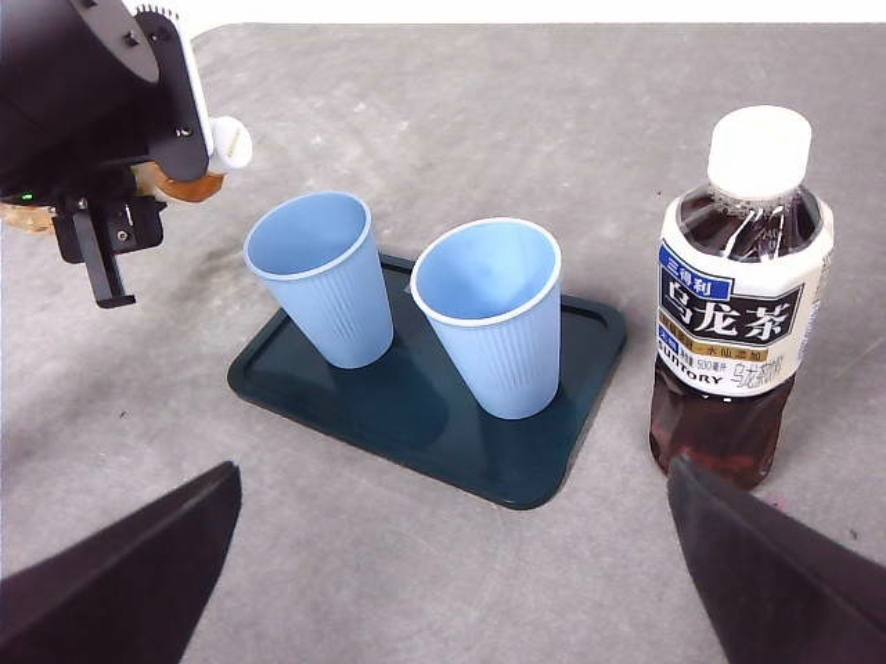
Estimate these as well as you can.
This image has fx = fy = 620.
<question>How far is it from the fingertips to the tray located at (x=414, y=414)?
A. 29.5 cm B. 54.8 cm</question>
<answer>A.</answer>
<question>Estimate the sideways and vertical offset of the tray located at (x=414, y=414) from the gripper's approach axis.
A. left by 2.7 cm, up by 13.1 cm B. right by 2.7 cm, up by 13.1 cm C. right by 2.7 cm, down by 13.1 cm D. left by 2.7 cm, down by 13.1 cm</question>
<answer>D.</answer>
